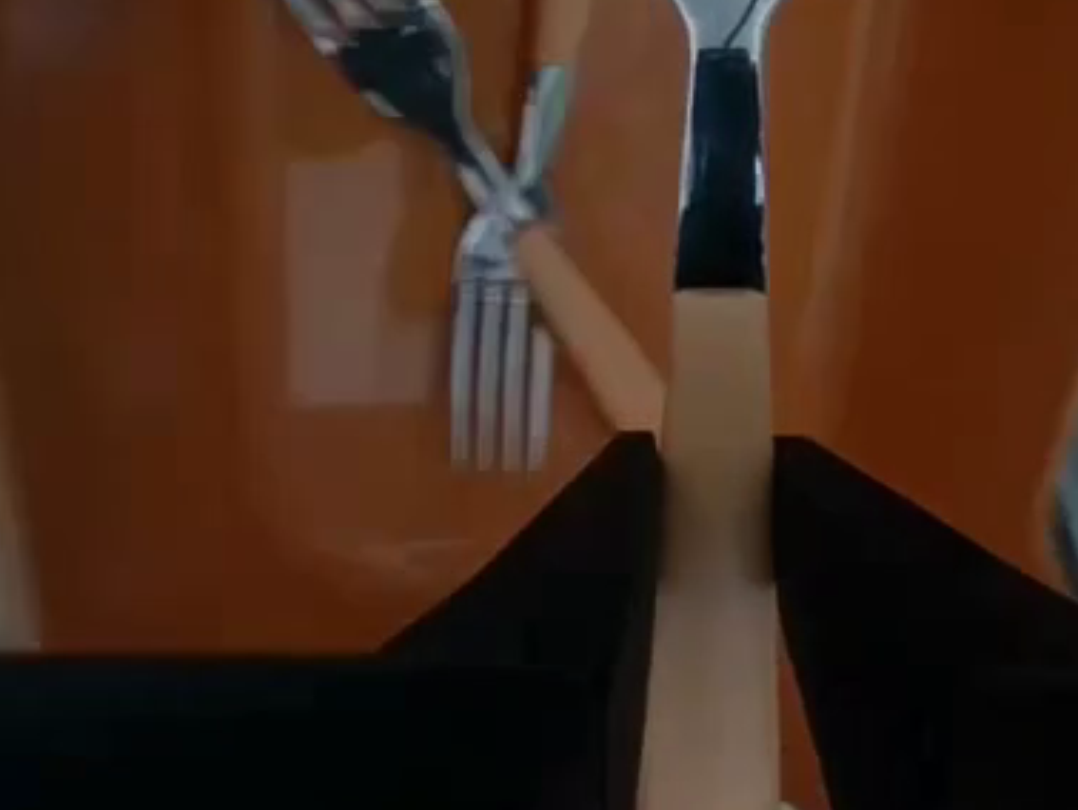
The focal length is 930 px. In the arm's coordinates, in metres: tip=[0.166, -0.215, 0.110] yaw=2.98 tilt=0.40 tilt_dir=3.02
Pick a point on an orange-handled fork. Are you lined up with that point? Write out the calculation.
Orange-handled fork: pixel (717, 252)
Spot straight below the gripper: (481, 244)
Error right in the image ≈ -0.002 m
Error up in the image ≈ 0.028 m
Image right, in the arm's axes = (cos(yaw), sin(yaw)) = (cos(2.98), sin(2.98)) = (-0.987, 0.161)
Image up, in the arm's axes = (-sin(yaw), cos(yaw)) = (-0.161, -0.987)
Move = error right × image right + error up × image up = -0.002 × (-0.987, 0.161) + 0.028 × (-0.161, -0.987) = (-0.003, -0.028) m
Goal = tip + move = (0.166, -0.215) + (-0.003, -0.028) = (0.163, -0.243) m
Distance to move = √((-0.003)² + (-0.028)²) = 0.028 m
Lined up (within 0.02 m)? 0.028 ≥ 0.02, so no
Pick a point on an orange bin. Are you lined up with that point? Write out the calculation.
Orange bin: pixel (1008, 226)
Spot straight below the gripper: (481, 244)
Error right in the image ≈ 0.114 m
Error up in the image ≈ 0.004 m
Image right, in the arm's axes = (cos(yaw), sin(yaw)) = (cos(2.98), sin(2.98)) = (-0.987, 0.161)
Image up, in the arm's axes = (-sin(yaw), cos(yaw)) = (-0.161, -0.987)
Move = error right × image right + error up × image up = 0.114 × (-0.987, 0.161) + 0.004 × (-0.161, -0.987) = (-0.113, 0.014) m
Goal = tip + move = (0.166, -0.215) + (-0.113, 0.014) = (0.053, -0.201) m
Distance to move = √((-0.113)² + 0.014²) = 0.114 m
Lined up (within 0.02 m)? 0.114 ≥ 0.02, so no
